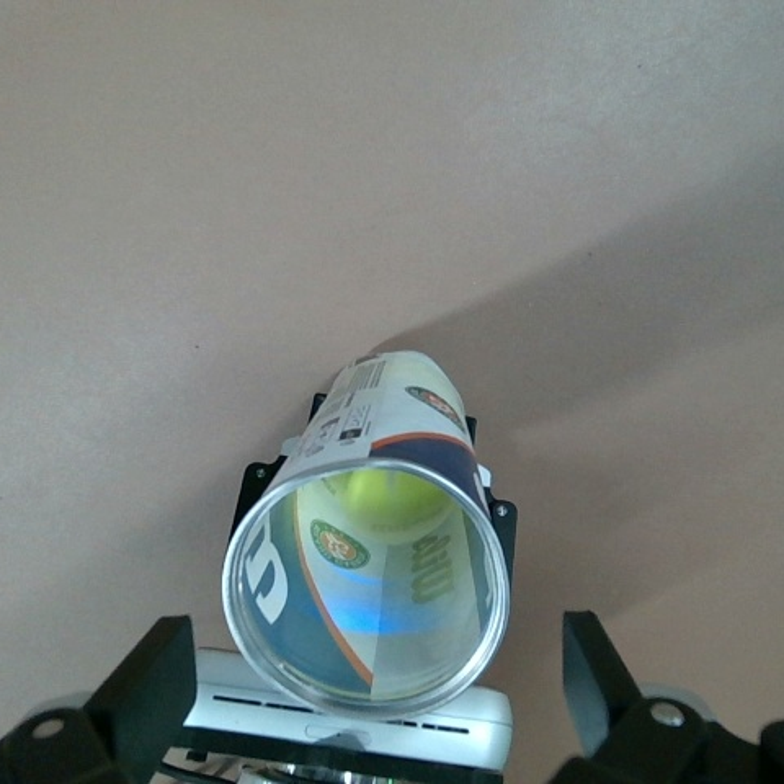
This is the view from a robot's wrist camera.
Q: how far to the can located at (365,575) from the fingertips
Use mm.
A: 49 mm
